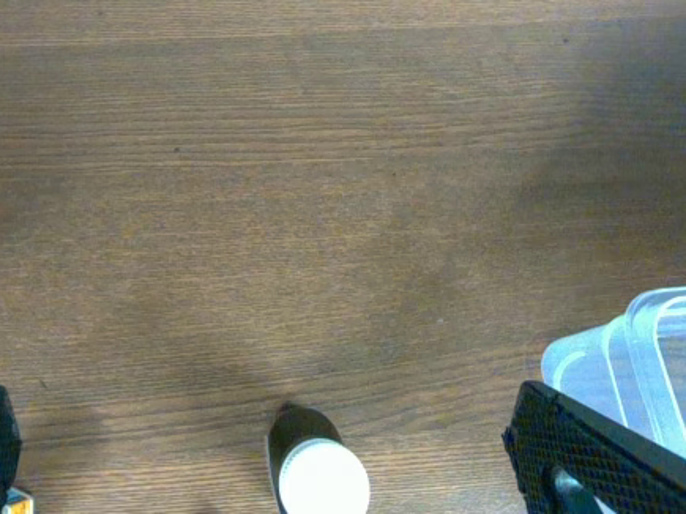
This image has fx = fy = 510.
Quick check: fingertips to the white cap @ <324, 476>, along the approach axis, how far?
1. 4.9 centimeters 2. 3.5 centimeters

1

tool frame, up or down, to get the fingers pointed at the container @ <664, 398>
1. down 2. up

1

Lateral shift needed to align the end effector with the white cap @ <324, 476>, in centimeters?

2.0 centimeters right

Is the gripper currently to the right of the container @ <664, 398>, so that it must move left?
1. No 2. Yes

1

